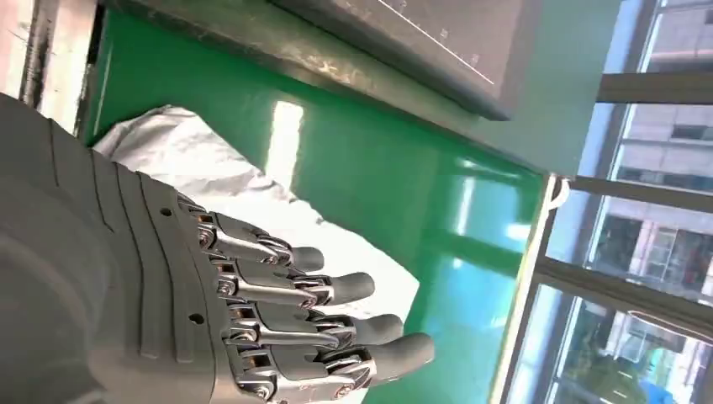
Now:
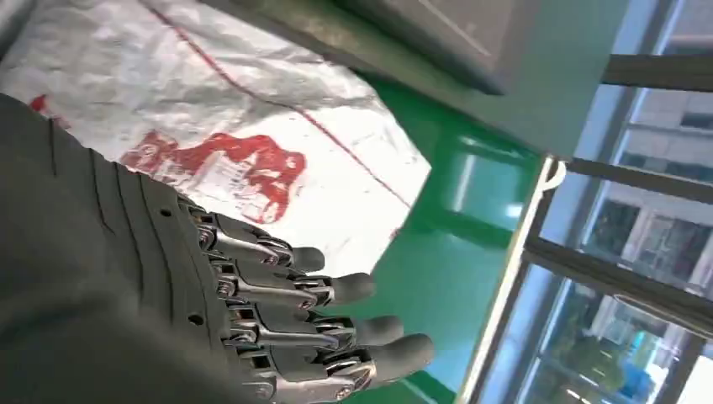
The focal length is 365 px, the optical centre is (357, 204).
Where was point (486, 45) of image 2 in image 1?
[490, 75]
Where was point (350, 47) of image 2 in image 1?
[361, 85]
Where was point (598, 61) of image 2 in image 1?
[591, 83]
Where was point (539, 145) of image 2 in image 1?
[541, 165]
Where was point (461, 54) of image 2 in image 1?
[467, 84]
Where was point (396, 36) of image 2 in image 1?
[405, 71]
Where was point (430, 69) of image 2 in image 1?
[437, 100]
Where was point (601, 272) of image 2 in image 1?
[611, 288]
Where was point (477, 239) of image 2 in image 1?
[489, 262]
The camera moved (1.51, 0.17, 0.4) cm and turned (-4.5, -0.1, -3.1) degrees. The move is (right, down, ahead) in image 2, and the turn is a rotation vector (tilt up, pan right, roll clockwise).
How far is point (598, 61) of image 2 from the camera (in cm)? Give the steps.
Same point in image 1: (591, 83)
Lens distortion: small
Without the rotation = (591, 83) rotated by (4.5, 0.1, 3.1) degrees = (606, 64)
Parallax in x = 606 - 598 = 8 px, too small to triangulate
Estimated depth ≈ 57.9 cm
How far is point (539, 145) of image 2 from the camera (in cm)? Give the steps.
Same point in image 1: (541, 165)
Lens distortion: small
Without the rotation = (541, 165) rotated by (4.5, 0.1, 3.1) degrees = (546, 146)
Parallax in x = 546 - 539 = 7 px, too small to triangulate
Estimated depth ≈ 54.9 cm
